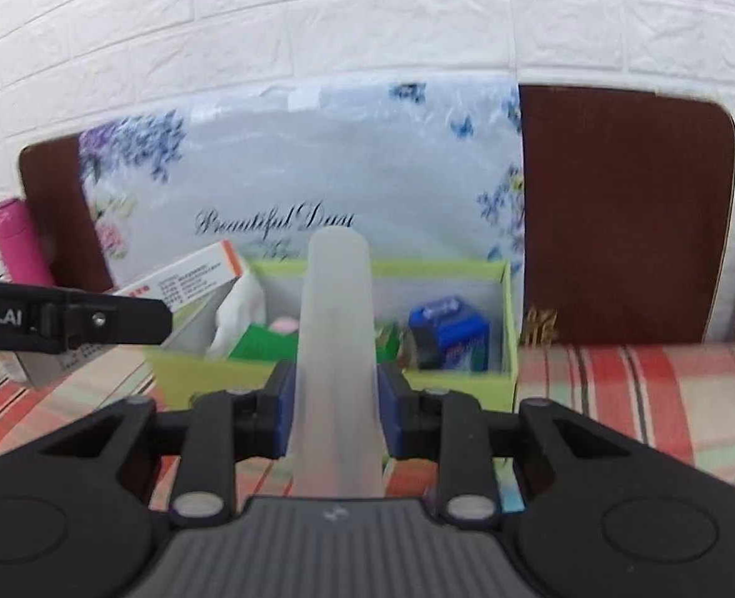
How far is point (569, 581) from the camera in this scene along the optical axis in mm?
43

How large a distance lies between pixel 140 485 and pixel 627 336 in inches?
17.94

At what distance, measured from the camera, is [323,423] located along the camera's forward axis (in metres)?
0.129

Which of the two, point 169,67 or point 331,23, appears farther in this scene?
point 169,67

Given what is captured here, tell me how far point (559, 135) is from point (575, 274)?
0.128 m

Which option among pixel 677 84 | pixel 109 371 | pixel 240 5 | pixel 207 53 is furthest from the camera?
pixel 109 371

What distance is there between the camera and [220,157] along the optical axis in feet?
1.388

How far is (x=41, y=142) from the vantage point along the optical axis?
0.480m

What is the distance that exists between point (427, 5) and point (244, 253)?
11.92 inches

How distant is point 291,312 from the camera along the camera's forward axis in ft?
1.553

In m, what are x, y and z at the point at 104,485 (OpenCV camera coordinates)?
(-0.037, 0.028, 0.056)

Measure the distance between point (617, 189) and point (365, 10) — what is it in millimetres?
269

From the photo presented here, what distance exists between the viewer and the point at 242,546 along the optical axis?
5.0 centimetres

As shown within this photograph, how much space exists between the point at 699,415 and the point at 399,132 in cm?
35.6

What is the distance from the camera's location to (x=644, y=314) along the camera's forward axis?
39.8 centimetres

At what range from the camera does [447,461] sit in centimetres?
7.3

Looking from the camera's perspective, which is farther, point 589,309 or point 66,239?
point 66,239

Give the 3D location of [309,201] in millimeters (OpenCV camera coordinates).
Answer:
(-54, -91, 425)

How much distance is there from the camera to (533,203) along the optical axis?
379 millimetres

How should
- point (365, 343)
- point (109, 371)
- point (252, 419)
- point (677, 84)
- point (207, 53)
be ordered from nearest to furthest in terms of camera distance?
point (252, 419), point (365, 343), point (677, 84), point (207, 53), point (109, 371)

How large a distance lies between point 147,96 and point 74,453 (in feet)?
1.571

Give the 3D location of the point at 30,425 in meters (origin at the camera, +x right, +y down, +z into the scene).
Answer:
(-0.343, 0.140, 0.374)

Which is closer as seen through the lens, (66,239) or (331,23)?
(331,23)
